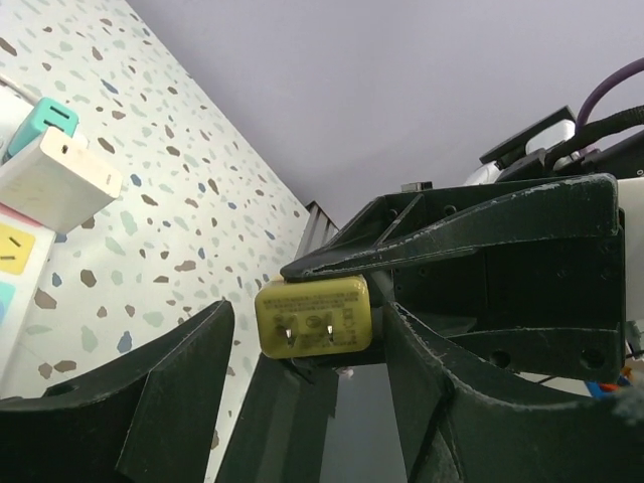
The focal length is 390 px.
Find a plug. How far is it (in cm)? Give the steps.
Pixel: (313, 317)
Opposite edges: (258, 321), (370, 311)
Apparent size = √((370 − 258)² + (321 − 311)²) = 112 px
Actual size ≈ 4.0 cm
Depth = focal length × actual size / apparent size = 390 × 4.0 / 112 = 13.9 cm
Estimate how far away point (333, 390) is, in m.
0.494
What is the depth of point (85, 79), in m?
0.435
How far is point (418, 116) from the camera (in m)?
0.677
